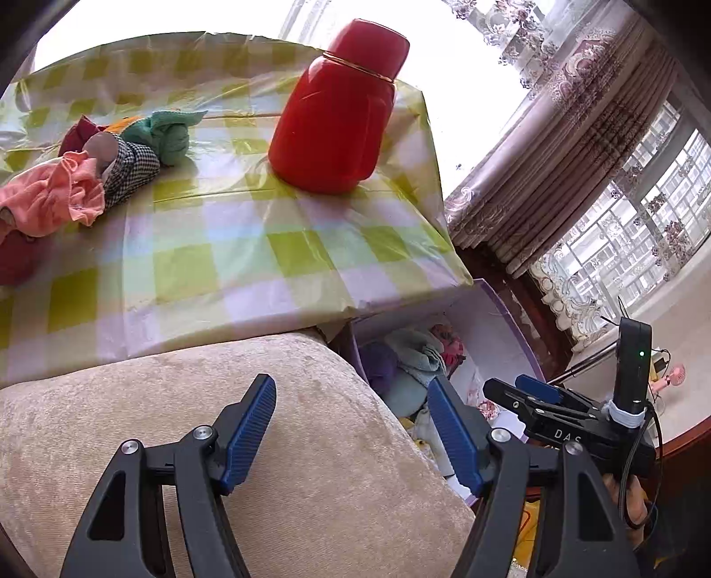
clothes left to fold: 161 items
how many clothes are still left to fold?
there are 161 items left to fold.
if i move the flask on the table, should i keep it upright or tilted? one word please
upright
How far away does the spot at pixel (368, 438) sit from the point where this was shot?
14.4cm
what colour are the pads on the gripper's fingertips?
the pads on the gripper's fingertips are blue.
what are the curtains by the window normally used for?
blocking light and giving privacy
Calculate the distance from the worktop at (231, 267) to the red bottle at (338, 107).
20.0cm
